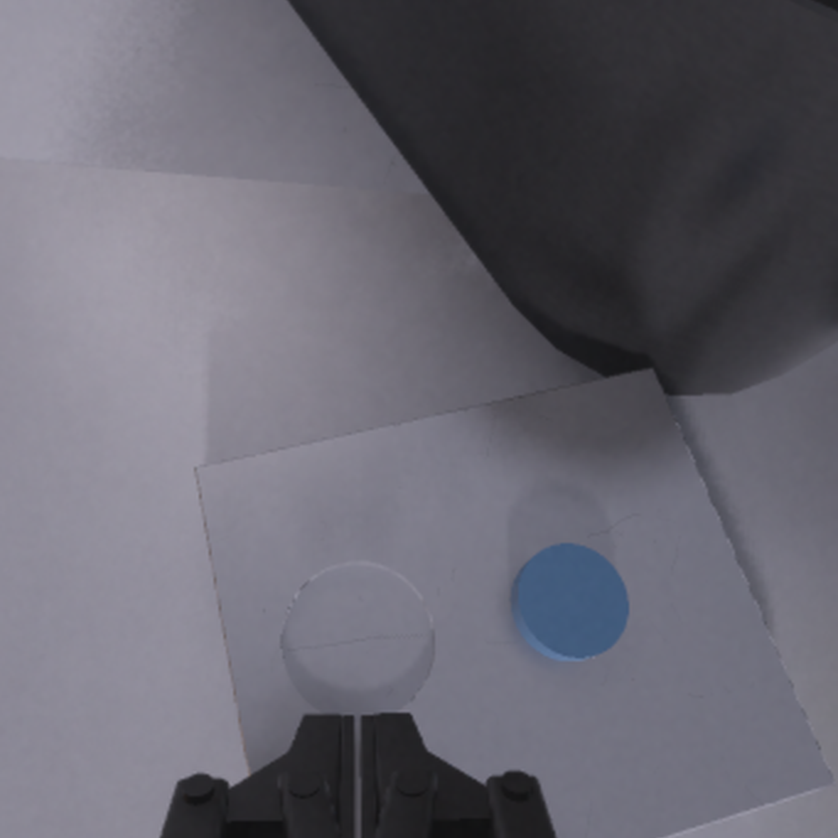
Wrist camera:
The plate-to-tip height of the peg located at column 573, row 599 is 7 millimetres.
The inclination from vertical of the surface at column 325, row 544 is 90 deg.
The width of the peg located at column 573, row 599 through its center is 24 millimetres.
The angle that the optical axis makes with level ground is 67 deg.
